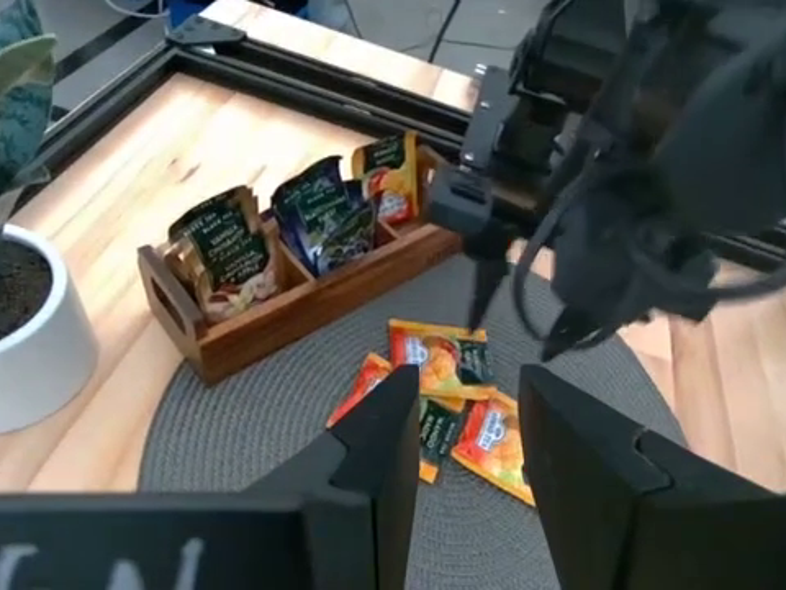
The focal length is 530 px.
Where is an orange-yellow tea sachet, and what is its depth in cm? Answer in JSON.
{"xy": [446, 349], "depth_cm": 39.3}
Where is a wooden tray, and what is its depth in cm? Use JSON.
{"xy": [220, 346], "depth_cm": 31.3}
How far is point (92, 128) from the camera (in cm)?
43.8
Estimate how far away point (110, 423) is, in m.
0.31
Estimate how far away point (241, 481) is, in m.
0.31
